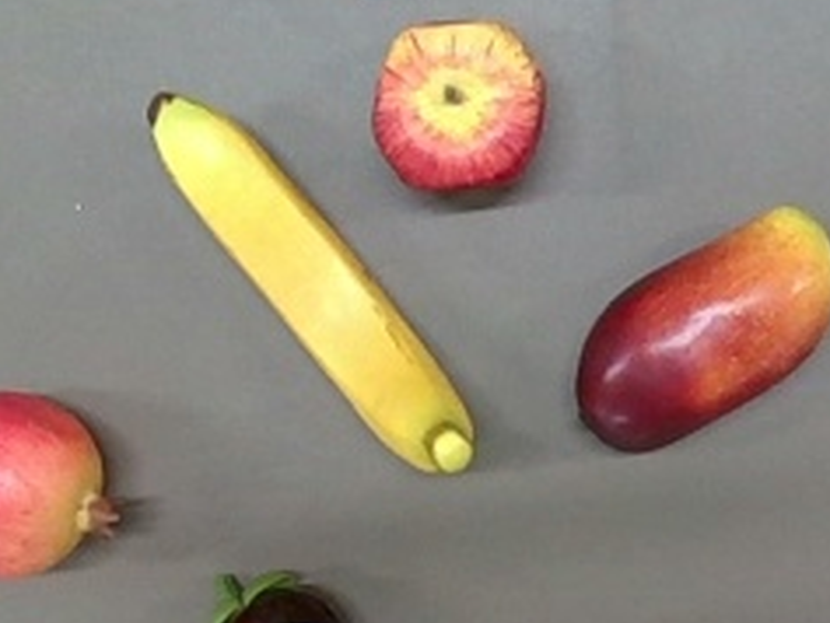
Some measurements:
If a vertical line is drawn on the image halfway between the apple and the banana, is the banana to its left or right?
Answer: Left.
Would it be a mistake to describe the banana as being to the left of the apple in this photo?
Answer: No.
